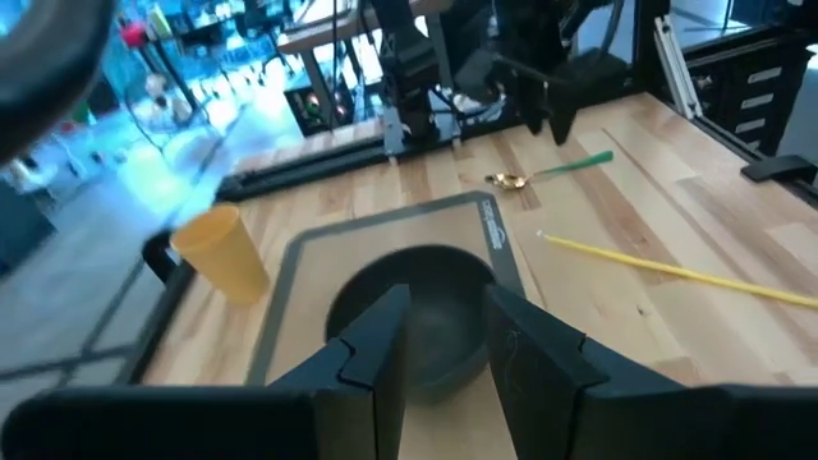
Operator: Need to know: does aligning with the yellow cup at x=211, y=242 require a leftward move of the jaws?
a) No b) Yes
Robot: b
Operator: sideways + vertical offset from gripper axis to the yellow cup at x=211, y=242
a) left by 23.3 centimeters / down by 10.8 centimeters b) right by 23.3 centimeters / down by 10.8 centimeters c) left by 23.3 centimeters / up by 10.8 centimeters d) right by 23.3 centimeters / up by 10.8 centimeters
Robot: a
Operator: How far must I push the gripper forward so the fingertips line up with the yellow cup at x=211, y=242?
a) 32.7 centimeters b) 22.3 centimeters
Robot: a
